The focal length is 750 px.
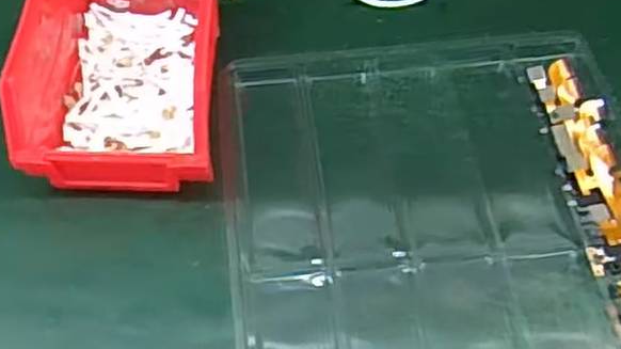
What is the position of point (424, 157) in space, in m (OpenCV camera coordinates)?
(0.060, -0.011, 0.419)

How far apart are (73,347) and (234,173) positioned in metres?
0.12

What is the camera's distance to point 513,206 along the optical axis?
1.342ft

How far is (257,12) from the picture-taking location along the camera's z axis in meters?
0.49

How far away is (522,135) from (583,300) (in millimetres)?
95

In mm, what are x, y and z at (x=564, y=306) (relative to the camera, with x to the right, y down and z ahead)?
(121, 62, 387)

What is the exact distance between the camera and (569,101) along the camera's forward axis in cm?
44.9

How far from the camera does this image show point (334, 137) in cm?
43.3

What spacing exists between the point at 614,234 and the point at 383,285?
120 mm

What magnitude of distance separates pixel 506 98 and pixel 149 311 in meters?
0.23

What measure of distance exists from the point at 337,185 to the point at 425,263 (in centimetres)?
6.2

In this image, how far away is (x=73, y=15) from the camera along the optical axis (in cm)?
45.8

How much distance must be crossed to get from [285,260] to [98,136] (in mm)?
131

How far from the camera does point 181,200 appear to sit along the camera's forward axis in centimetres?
41.5

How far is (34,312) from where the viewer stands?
1.238 ft

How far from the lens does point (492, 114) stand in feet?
1.43

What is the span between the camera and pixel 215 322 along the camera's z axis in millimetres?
378

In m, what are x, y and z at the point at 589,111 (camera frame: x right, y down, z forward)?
(0.154, -0.037, 0.439)
